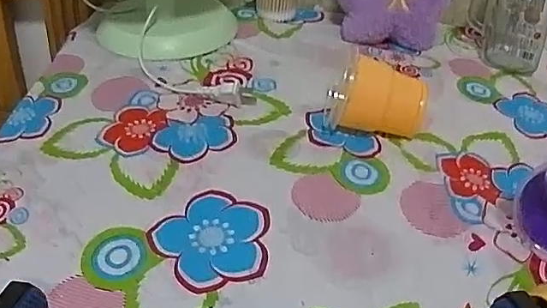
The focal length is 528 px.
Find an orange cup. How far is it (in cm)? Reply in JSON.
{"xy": [383, 100], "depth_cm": 44.1}
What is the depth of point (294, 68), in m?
0.575
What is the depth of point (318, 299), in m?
0.326
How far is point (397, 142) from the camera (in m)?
0.469
